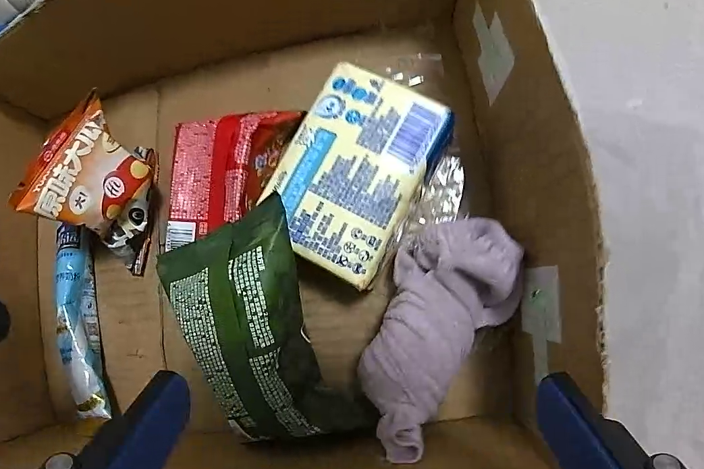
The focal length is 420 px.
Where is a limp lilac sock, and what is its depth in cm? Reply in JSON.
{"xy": [447, 312], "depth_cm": 17.8}
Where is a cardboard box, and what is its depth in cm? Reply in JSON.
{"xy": [527, 21], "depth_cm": 13.1}
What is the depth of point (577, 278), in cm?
13.2
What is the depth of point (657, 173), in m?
0.226
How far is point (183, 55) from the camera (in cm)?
22.3
